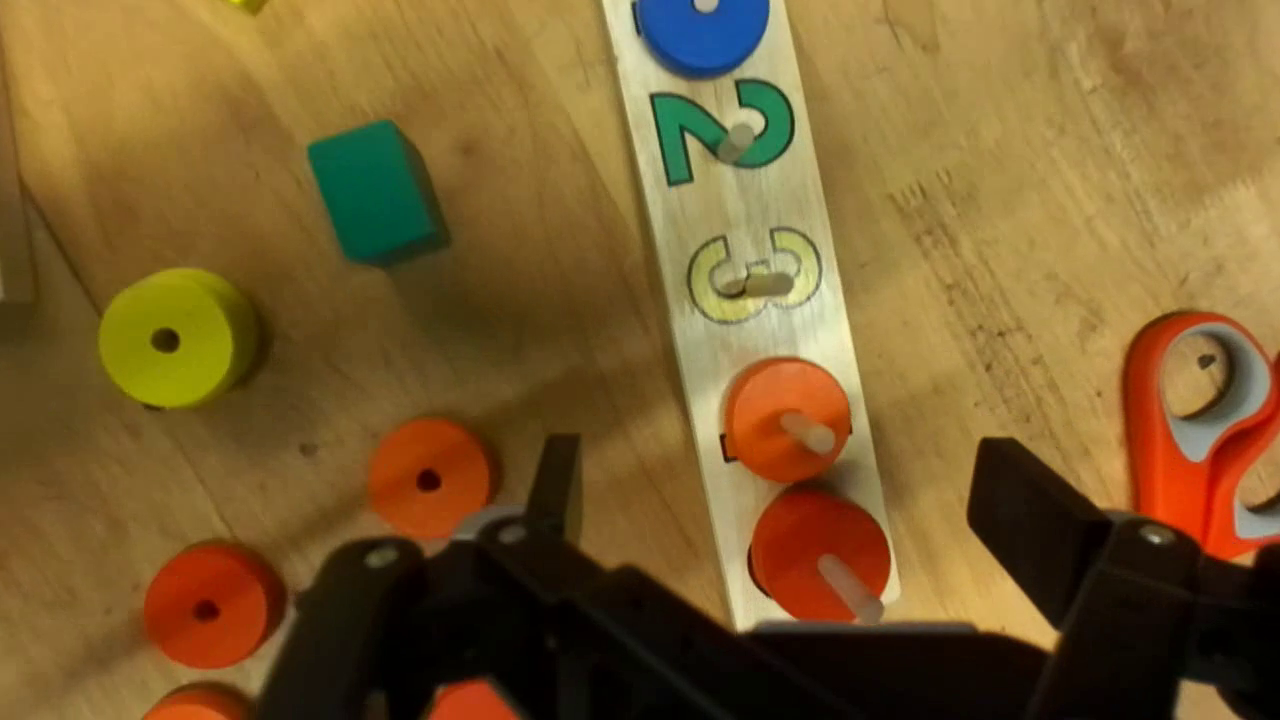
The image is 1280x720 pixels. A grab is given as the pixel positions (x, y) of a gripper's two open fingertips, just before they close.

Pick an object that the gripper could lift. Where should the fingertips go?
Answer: [[368, 408], [505, 537]]

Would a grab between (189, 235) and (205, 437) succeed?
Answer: Yes

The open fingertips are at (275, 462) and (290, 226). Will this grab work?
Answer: No

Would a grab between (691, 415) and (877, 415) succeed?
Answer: Yes

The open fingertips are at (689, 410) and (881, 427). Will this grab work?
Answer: Yes

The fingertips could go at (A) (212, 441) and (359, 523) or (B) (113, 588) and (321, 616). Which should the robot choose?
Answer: B

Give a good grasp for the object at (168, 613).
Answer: [[156, 525], [284, 673]]

